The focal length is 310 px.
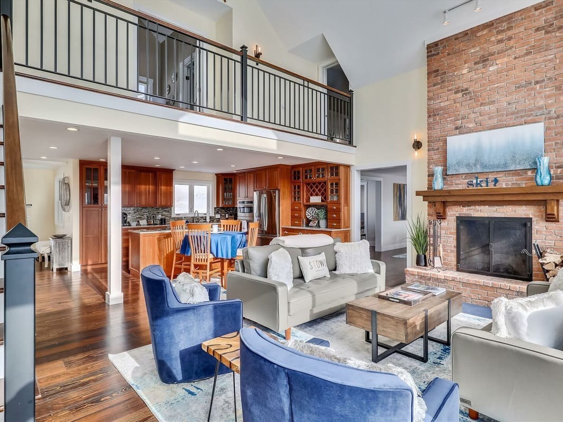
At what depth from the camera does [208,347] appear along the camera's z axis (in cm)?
180

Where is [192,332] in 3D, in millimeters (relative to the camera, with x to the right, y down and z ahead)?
(-645, 879, 2240)

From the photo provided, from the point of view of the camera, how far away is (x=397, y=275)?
597 centimetres

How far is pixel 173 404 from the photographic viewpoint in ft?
6.76

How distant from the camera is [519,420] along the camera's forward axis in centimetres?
165

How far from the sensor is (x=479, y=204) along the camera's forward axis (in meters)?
4.70

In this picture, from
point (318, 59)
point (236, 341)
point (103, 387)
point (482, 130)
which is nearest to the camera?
point (236, 341)

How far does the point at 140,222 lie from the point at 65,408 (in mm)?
6116

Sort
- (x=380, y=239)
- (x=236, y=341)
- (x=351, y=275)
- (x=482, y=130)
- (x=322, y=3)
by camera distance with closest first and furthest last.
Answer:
(x=236, y=341) < (x=351, y=275) < (x=482, y=130) < (x=322, y=3) < (x=380, y=239)

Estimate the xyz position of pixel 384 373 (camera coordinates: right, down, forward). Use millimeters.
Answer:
(315, 497, 959)

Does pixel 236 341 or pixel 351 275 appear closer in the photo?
pixel 236 341

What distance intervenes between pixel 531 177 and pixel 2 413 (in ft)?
18.3

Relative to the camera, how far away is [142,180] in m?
7.59

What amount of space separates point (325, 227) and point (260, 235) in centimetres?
173

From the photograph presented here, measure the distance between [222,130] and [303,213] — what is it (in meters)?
3.39

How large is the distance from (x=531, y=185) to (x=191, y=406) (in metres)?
4.76

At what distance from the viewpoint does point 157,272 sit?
237 centimetres

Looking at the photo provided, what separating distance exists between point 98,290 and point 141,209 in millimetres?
3295

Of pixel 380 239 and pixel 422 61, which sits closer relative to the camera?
pixel 422 61

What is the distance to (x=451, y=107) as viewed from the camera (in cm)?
499

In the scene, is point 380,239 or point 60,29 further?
point 380,239

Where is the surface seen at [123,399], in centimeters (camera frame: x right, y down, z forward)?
(-110, 130, 214)

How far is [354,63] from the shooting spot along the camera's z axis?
6.17 m
